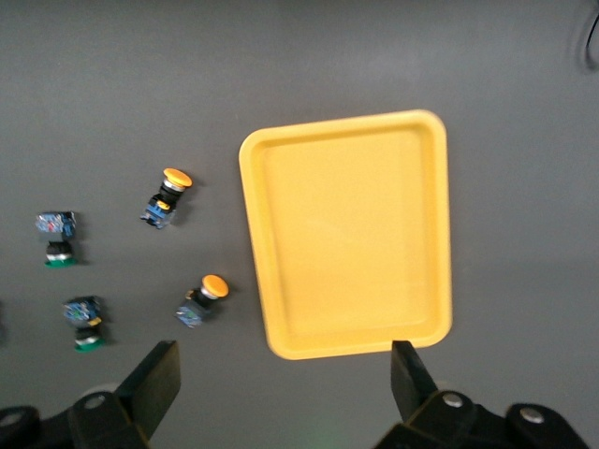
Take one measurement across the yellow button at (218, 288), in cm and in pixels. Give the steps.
Physical size ≈ 3.9 cm
Edges: (206, 276), (225, 295)
Size in pixels = √((225 − 206)² + (295 − 276)²) = 27 px
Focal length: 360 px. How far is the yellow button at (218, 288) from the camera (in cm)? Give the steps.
Depth = focal length × physical size / size in pixels = 360 × 3.9 / 27 = 52.0 cm
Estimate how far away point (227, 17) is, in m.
0.45
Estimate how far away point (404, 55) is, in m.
0.46
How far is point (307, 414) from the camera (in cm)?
59.4
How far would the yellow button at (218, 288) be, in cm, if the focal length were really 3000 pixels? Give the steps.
Depth = focal length × physical size / size in pixels = 3000 × 3.9 / 27 = 433.3 cm
